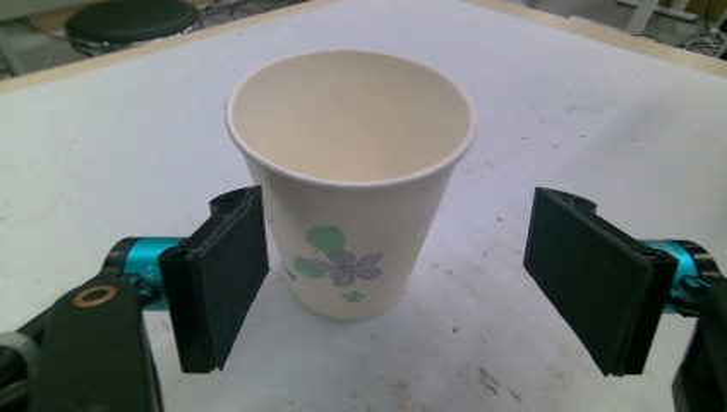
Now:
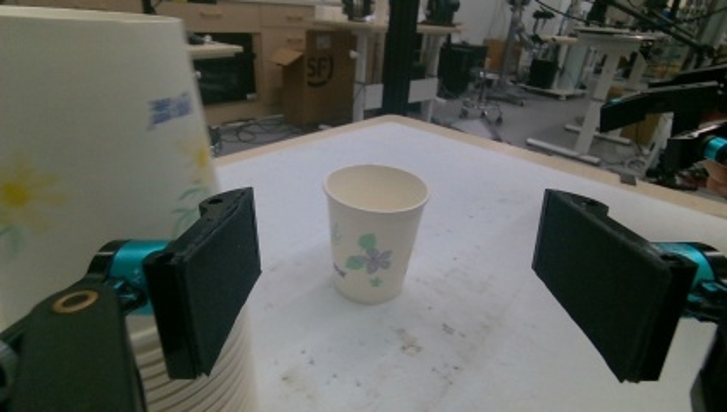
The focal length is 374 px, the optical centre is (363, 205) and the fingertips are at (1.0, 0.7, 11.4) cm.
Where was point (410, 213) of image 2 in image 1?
[425, 182]
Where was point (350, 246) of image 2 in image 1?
[295, 241]
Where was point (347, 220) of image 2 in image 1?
[280, 200]
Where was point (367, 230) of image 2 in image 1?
[325, 221]
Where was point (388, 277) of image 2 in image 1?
[377, 288]
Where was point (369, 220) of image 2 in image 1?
[329, 200]
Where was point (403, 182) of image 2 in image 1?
[419, 91]
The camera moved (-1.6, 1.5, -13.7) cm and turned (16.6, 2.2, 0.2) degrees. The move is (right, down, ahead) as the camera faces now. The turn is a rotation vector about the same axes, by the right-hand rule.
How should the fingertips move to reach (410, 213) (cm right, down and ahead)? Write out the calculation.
Same point in image 1: (425, 182)
Lens distortion: small
With the camera's turn undone = (425, 182) rotated by (-16.6, -2.2, -0.2) degrees = (412, 292)
Disparity in y = 292 − 213 = 79 px
Pixels from centre = 292 − 205 = 87 px
Depth = (focal length × move down − pixels from centre × move ahead) / disparity = (374 × 1.5 − 87 × (-13.7)) / 79 = (561 − (-1191.9)) / 79 = 1752.9 / 79 = 22.2 cm
Right of the camera = (x − centre x) × depth / focal length = (410 − 363) × 22.2 / 374 = 2.8 cm
Down from the camera = (y − centre y) × depth / focal length = (213 − 205) × 22.2 / 374 = 0.5 cm
Offset = (right, down, depth) − fingertips = (2.8, 0.5, 22.2) − (1.0, 0.7, 11.4) = (1.8, -0.2, 10.8) cm
If I closed now, would that point be between the fingertips? no
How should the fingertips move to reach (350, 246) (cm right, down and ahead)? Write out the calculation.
Same point in image 1: (295, 241)
Lens distortion: small
With the camera's turn undone = (295, 241) rotated by (-16.6, -2.2, -0.2) degrees = (275, 358)
Disparity in y = 358 − 246 = 112 px
Pixels from centre = 358 − 205 = 153 px
Depth = (focal length × move down − pixels from centre × move ahead) / disparity = (374 × 1.5 − 153 × (-13.7)) / 112 = (561 − (-2096.1)) / 112 = 2657.1 / 112 = 23.7 cm
Right of the camera = (x − centre x) × depth / focal length = (350 − 363) × 23.7 / 374 = -0.8 cm
Down from the camera = (y − centre y) × depth / focal length = (246 − 205) × 23.7 / 374 = 2.6 cm
Offset = (right, down, depth) − fingertips = (-0.8, 2.6, 23.7) − (1.0, 0.7, 11.4) = (-1.8, 1.9, 12.3) cm
If I closed now, would that point be between the fingertips? no
